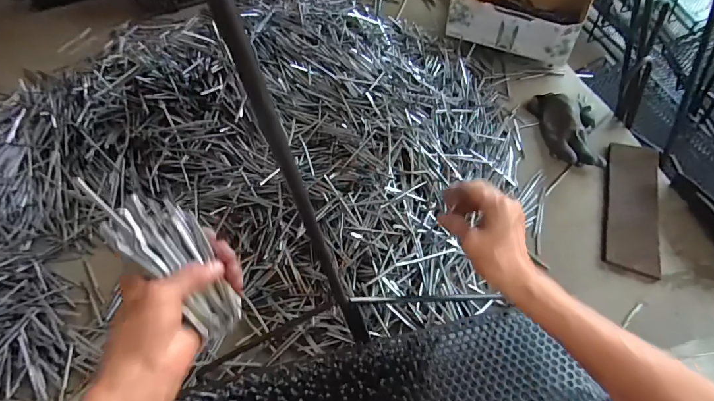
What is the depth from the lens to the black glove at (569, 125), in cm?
78.1
